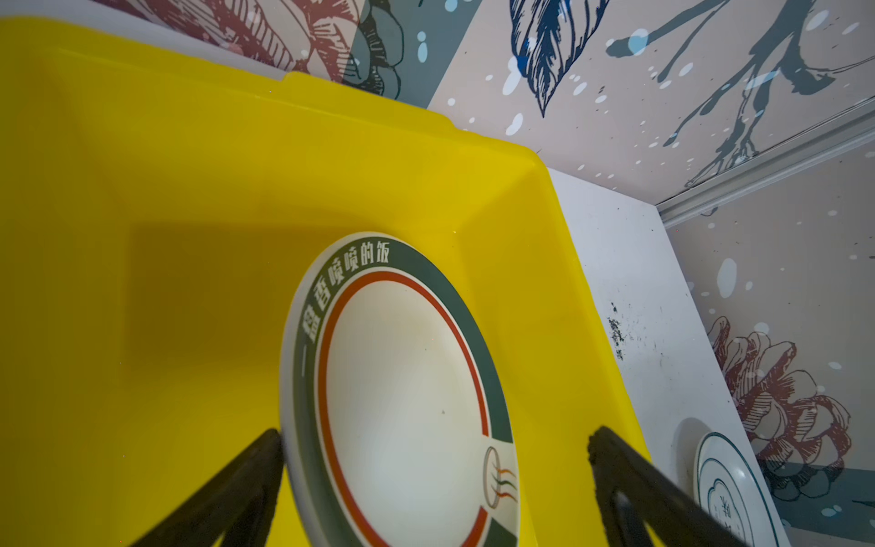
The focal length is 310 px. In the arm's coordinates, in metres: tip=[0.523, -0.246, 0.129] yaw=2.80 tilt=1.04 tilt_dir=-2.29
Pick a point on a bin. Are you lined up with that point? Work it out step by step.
Bin: pixel (189, 189)
Spot straight below the gripper: (333, 440)
Offset right in the image: about -0.092 m
Offset up in the image: about 0.101 m
Image right, in the arm's axes = (cos(yaw), sin(yaw)) = (cos(2.80), sin(2.80)) = (-0.942, 0.335)
Image up, in the arm's axes = (-sin(yaw), cos(yaw)) = (-0.335, -0.942)
Move = offset right * image right + offset up * image up = -0.092 * (-0.942, 0.335) + 0.101 * (-0.335, -0.942) = (0.053, -0.126) m
New position = tip + move = (0.523, -0.246) + (0.053, -0.126) = (0.576, -0.372) m
Distance to move = sqrt(0.053^2 + (-0.126)^2) = 0.137 m
Lined up (within 0.02 m)? 0.137 >= 0.02, so no
